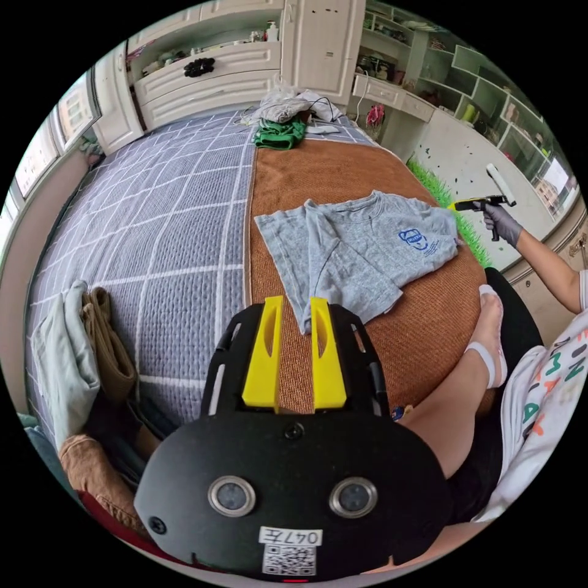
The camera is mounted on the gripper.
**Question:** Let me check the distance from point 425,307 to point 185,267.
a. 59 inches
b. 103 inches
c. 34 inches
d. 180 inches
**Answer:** c. 34 inches

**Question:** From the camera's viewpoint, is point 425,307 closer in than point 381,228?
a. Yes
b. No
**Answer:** a. Yes

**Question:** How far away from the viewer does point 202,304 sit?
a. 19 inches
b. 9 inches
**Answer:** a. 19 inches

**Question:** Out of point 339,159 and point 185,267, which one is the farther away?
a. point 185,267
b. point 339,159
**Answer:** b. point 339,159

